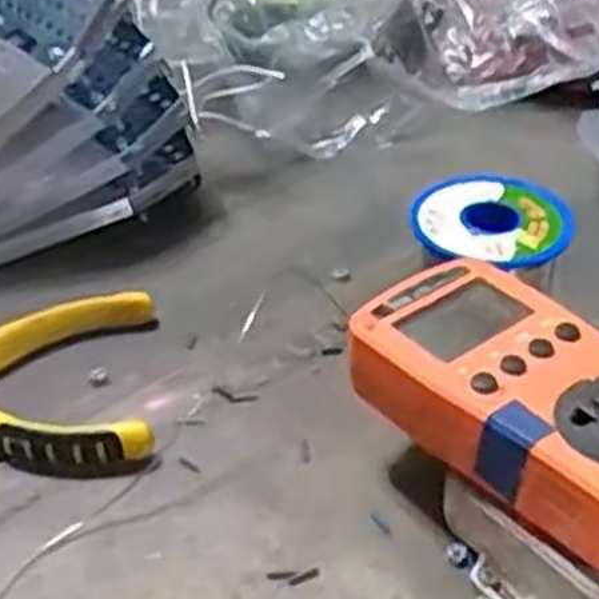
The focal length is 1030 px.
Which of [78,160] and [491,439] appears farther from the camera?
[78,160]

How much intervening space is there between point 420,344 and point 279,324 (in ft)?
0.40

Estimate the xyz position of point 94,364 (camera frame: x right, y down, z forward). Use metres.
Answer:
(-0.087, 0.028, 0.446)

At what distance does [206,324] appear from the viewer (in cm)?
46.4

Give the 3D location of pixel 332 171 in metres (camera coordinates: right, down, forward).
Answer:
(0.019, -0.072, 0.582)

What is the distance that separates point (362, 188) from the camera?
0.57 m

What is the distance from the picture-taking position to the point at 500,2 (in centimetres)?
62.0

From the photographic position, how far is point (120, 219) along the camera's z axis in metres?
0.52

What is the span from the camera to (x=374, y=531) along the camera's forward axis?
0.37 meters

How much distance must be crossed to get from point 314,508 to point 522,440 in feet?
0.32

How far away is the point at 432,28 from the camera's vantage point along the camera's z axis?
0.64 m

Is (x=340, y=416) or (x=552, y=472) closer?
(x=552, y=472)

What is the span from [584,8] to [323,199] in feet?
0.60

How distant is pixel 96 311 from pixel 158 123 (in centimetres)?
10.2

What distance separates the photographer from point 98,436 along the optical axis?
0.39m

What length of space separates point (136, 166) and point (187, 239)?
0.145ft

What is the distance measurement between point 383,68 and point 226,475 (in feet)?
0.96

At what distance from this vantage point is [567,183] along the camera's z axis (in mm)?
558

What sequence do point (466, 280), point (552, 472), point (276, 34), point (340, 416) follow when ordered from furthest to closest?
point (276, 34) → point (340, 416) → point (466, 280) → point (552, 472)

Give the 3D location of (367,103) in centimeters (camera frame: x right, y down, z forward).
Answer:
(4.0, -11.3, 59.3)

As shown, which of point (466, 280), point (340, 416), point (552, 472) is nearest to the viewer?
point (552, 472)

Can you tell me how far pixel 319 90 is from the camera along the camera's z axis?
591 millimetres
